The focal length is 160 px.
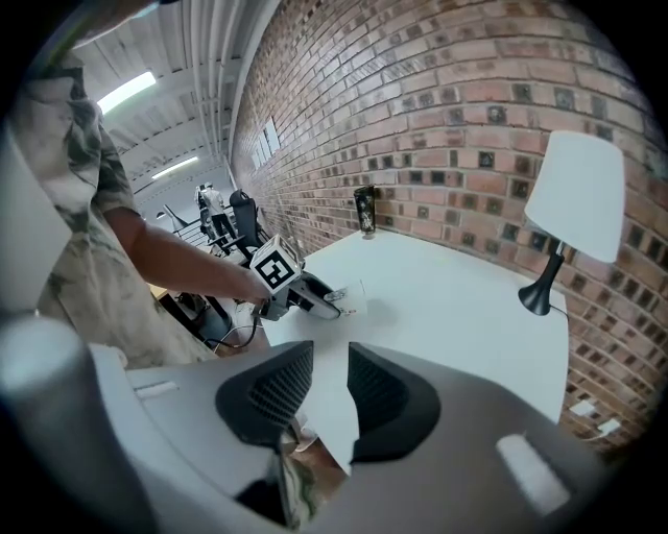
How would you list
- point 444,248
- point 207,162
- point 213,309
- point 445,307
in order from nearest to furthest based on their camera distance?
point 445,307
point 444,248
point 213,309
point 207,162

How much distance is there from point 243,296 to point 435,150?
636mm

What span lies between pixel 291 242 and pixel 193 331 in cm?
152.8

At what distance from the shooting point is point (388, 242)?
59.5 cm

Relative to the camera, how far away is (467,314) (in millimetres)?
271

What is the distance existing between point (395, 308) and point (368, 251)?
272 millimetres

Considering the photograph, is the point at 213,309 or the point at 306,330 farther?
the point at 213,309

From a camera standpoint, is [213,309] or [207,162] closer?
[213,309]

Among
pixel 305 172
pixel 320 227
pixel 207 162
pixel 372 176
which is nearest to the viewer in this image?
pixel 372 176

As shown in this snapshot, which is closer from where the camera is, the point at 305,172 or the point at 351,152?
the point at 351,152

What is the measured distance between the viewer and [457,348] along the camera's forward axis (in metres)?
0.223

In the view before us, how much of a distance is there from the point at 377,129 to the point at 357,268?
0.523 meters

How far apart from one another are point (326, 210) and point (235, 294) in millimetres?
874

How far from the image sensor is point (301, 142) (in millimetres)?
861

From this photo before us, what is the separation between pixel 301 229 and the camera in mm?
1573

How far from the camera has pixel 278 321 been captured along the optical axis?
36.8 centimetres

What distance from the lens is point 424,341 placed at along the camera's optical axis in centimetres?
25.5

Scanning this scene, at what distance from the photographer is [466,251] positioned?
0.433m

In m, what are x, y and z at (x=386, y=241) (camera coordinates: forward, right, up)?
(0.608, 0.209, 0.096)

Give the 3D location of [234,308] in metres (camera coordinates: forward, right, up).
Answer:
(1.623, -1.163, -0.498)

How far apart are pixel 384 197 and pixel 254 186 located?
2.810m

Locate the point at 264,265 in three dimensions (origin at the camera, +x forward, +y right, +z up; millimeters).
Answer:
(250, -116, 0)

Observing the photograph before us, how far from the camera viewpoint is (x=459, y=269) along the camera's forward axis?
1.265 feet
